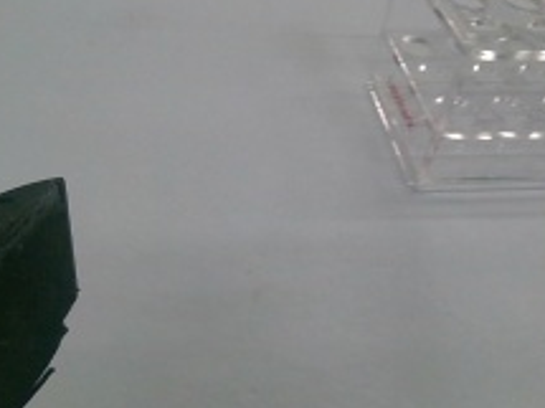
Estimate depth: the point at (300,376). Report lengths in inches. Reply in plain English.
Along the camera's viewing axis, the point at (300,376) is 7.1 inches out.
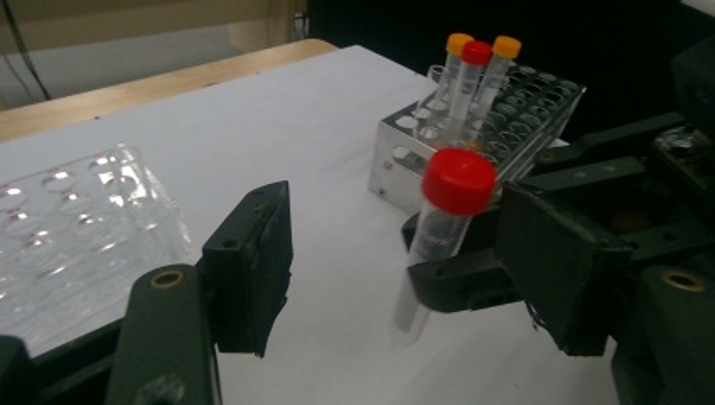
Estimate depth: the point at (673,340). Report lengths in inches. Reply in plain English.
Along the camera's viewing axis, the point at (673,340) is 2.1 inches out.
